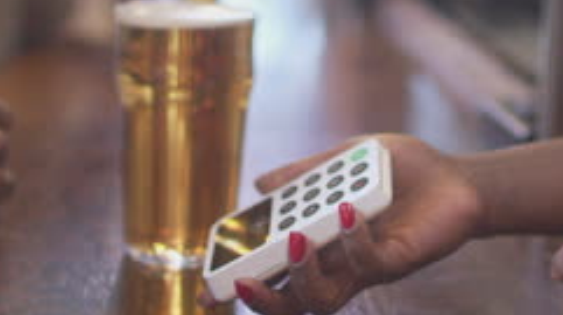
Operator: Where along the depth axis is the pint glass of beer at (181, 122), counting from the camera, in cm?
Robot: around 101.3 cm
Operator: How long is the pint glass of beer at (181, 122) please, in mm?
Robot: around 150 mm
